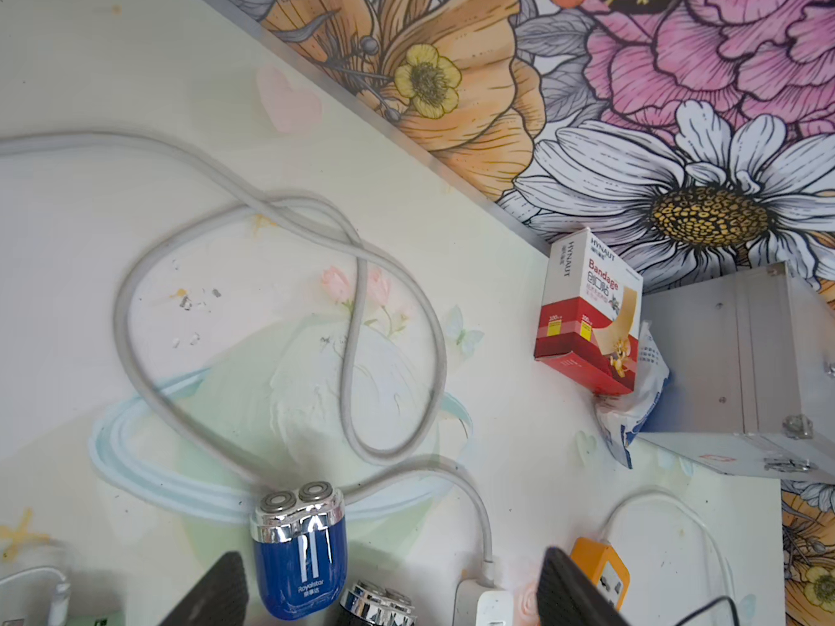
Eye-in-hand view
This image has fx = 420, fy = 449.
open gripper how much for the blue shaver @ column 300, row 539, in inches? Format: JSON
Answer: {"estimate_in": 2.1}
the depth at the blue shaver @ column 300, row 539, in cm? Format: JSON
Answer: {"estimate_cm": 24.2}
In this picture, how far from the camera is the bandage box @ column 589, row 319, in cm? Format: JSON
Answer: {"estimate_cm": 41.4}
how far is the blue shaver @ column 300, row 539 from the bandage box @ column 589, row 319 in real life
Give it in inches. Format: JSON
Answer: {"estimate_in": 12.9}
